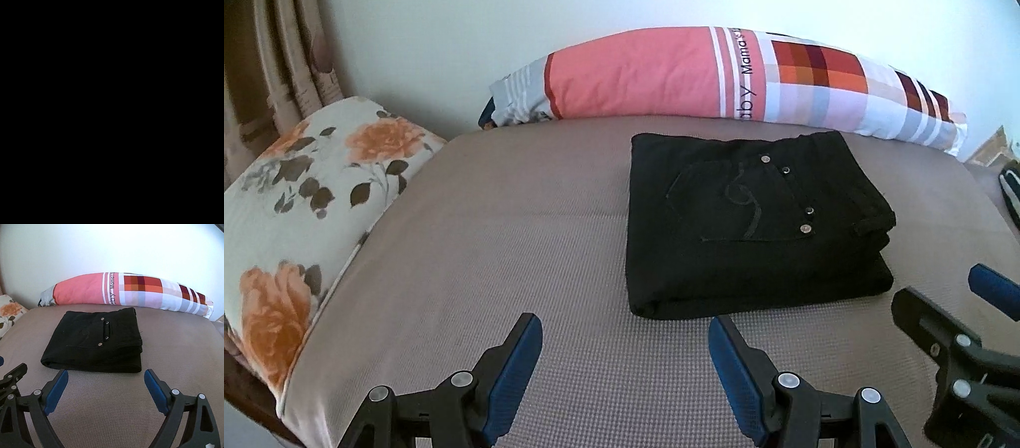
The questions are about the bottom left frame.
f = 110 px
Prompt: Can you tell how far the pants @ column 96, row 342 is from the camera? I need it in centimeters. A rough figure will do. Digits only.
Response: 26

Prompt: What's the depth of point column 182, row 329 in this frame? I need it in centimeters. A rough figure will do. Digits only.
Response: 36

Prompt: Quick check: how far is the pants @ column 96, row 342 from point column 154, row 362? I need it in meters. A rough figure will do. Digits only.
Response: 0.16

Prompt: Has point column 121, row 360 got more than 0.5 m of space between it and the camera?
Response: No

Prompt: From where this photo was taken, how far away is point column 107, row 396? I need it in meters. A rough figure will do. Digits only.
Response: 0.19

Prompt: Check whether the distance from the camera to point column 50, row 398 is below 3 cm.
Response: No

